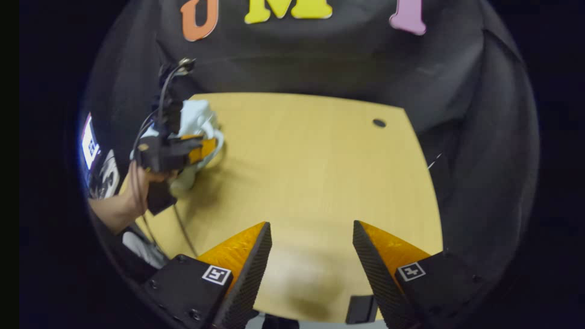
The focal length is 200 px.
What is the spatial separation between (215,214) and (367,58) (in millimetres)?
743

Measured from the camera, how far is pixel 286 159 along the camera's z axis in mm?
537

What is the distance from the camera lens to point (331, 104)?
719 mm

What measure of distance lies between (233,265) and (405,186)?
47.6 cm

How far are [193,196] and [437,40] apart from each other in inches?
38.88

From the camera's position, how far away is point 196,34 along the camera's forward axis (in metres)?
0.614

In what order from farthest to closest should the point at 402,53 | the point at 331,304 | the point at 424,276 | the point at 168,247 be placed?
the point at 402,53 → the point at 168,247 → the point at 331,304 → the point at 424,276

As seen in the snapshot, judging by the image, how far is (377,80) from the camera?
64.8cm

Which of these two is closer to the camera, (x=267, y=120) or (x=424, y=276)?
(x=424, y=276)

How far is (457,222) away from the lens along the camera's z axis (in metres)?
0.671

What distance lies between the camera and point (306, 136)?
59.5 centimetres

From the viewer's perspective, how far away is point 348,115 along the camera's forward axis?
662 millimetres

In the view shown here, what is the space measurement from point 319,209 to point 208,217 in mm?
261

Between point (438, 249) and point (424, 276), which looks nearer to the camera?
point (424, 276)

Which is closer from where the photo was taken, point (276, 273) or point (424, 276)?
point (424, 276)

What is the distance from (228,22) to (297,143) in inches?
25.52

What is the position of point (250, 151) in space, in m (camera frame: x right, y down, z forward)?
(-0.123, -0.043, 0.568)

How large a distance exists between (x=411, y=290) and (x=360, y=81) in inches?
30.64

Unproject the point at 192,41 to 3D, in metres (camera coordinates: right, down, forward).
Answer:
(-0.460, -0.616, 0.640)

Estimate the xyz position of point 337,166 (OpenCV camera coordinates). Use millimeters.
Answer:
(117, 5, 509)

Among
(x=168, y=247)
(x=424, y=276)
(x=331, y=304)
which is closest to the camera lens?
(x=424, y=276)

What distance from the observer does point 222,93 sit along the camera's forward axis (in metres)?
0.836

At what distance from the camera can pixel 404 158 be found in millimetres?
509
